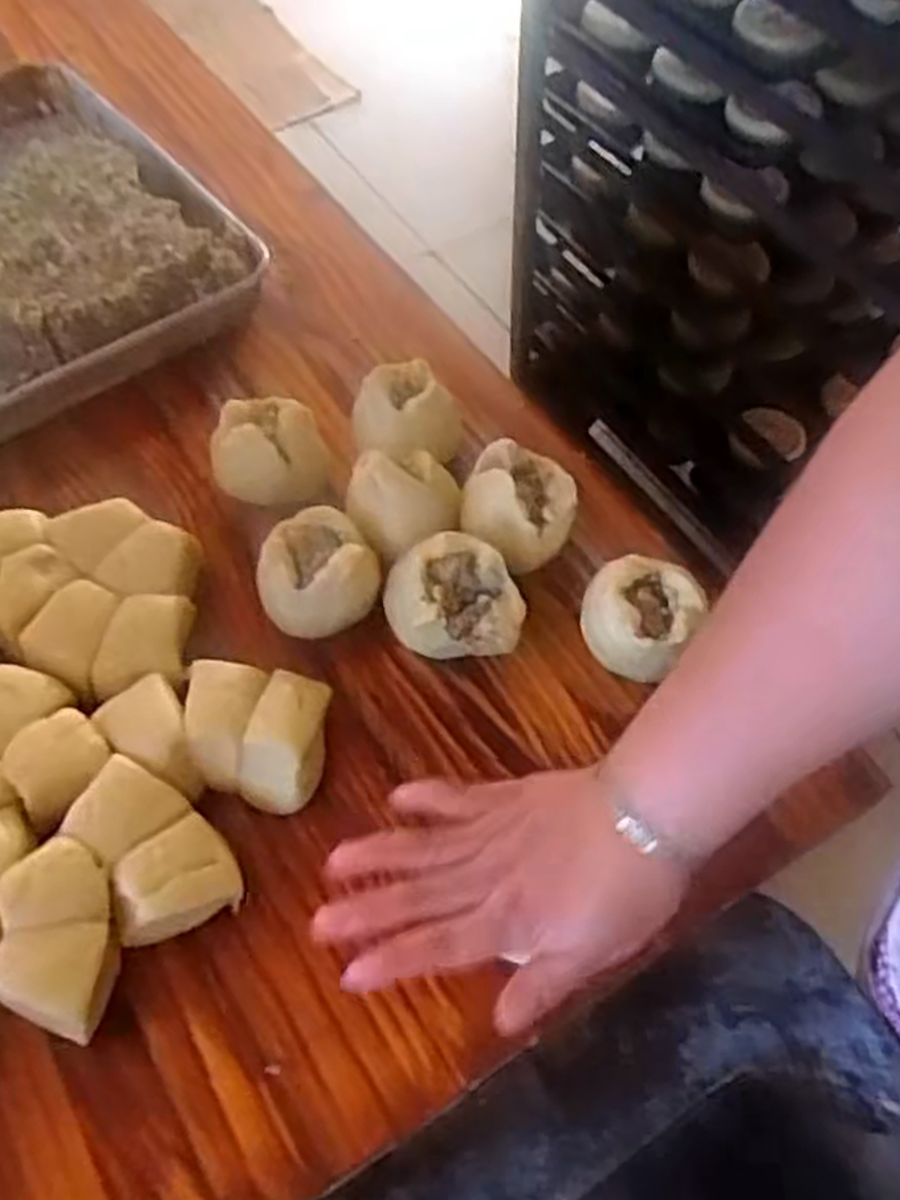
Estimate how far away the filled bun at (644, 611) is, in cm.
58.3
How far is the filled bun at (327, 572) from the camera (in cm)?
60.5
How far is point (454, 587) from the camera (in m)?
0.56
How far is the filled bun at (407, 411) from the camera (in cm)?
67.1
